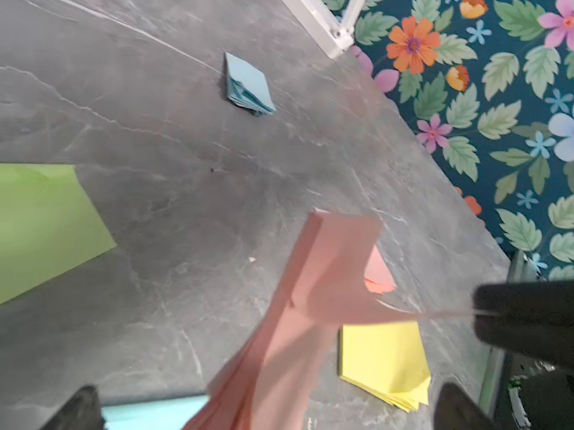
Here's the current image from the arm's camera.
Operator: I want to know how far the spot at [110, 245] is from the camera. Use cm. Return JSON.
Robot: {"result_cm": 26.5}
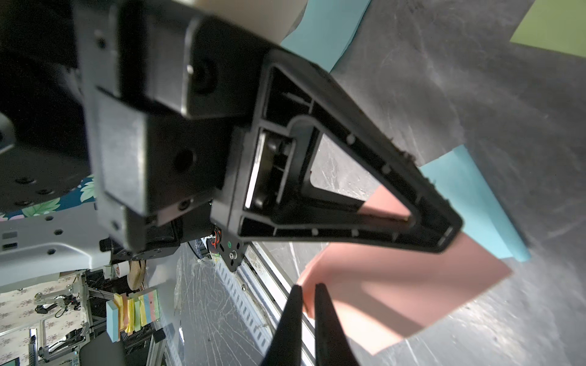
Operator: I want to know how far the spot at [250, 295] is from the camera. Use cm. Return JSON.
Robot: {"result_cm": 31.9}
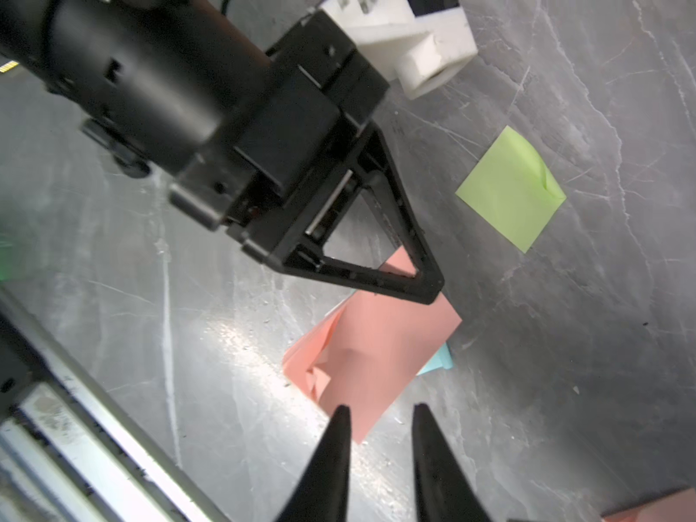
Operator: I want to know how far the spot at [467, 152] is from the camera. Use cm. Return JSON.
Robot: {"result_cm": 24.0}
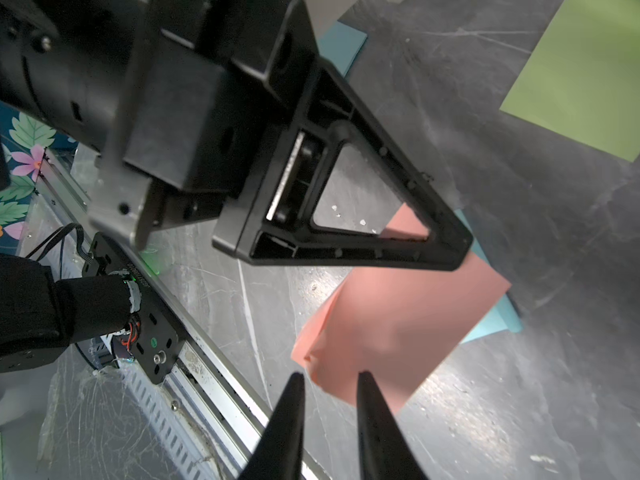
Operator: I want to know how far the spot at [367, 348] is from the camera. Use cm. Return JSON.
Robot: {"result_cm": 11.0}
